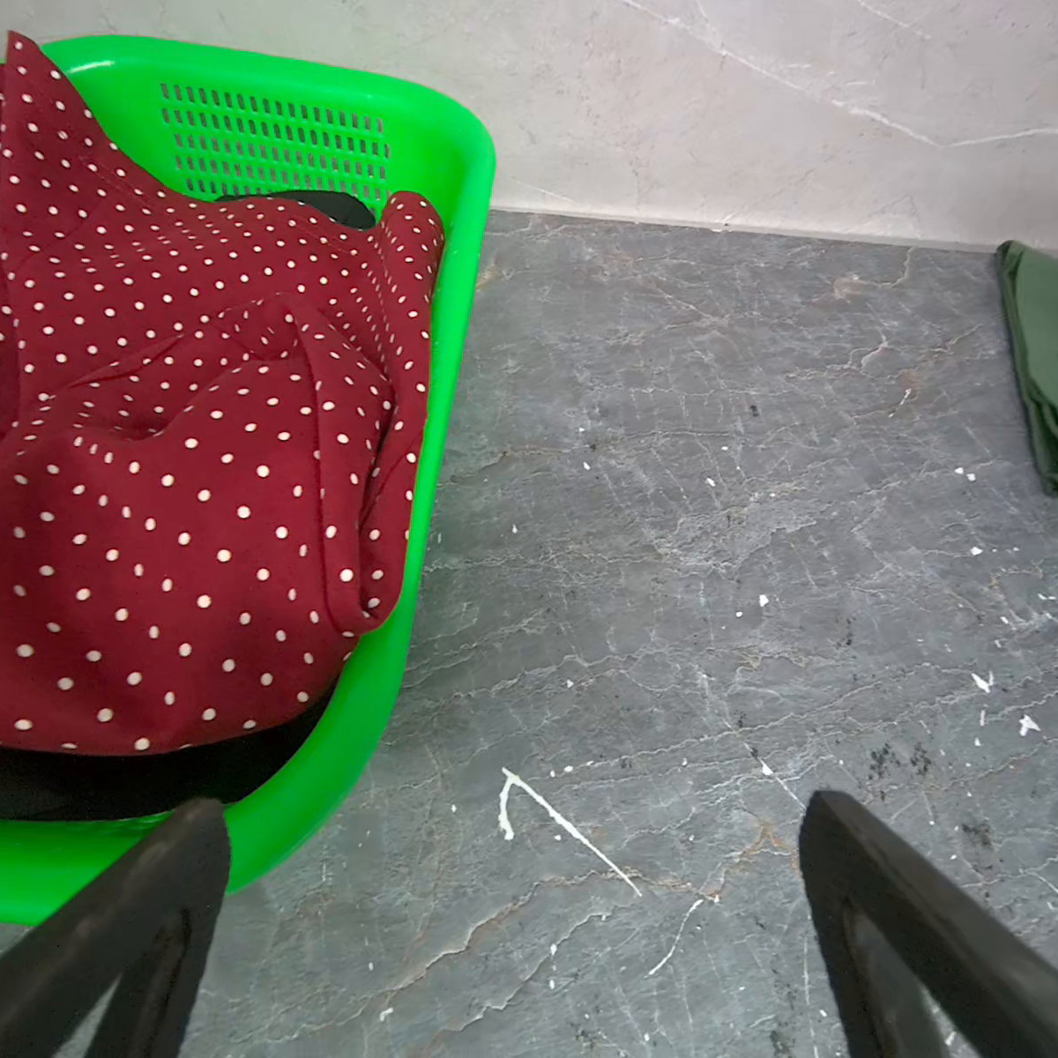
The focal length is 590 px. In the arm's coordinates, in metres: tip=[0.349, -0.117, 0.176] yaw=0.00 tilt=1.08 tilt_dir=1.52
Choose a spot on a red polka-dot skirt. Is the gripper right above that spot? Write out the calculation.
Red polka-dot skirt: at (49, 402)
Going straight down, the gripper lands at: (474, 903)
Gap right in the picture ≈ -0.173 m
Gap up in the picture ≈ 0.148 m
Picture right, in the arm's axes = (cos(yaw), sin(yaw)) = (cos(0.00), sin(0.00)) = (1.000, 0.000)
Picture up, in the arm's axes = (-sin(yaw), cos(yaw)) = (0.000, 1.000)
Move = gap right * picture right + gap up * picture up = -0.173 * (1.000, 0.000) + 0.148 * (0.000, 1.000) = (-0.173, 0.148) m
Goal = tip + move = (0.349, -0.117) + (-0.173, 0.148) = (0.176, 0.031) m
Length of the move = sqrt((-0.173)^2 + 0.148^2) = 0.228 m
Lined up (within 0.02 m)? 0.228 >= 0.02, so no
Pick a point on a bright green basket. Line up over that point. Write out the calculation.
Bright green basket: at (231, 122)
Going straight down, the gripper lands at: (474, 903)
Gap right in the picture ≈ -0.163 m
Gap up in the picture ≈ 0.366 m
Picture right, in the arm's axes = (cos(yaw), sin(yaw)) = (cos(0.00), sin(0.00)) = (1.000, 0.000)
Picture up, in the arm's axes = (-sin(yaw), cos(yaw)) = (0.000, 1.000)
Move = gap right * picture right + gap up * picture up = -0.163 * (1.000, 0.000) + 0.366 * (0.000, 1.000) = (-0.163, 0.366) m
Goal = tip + move = (0.349, -0.117) + (-0.163, 0.366) = (0.186, 0.249) m
Length of the move = sqrt((-0.163)^2 + 0.366^2) = 0.401 m
Lined up to begin with (within 0.02 m)? 0.401 >= 0.02, so no
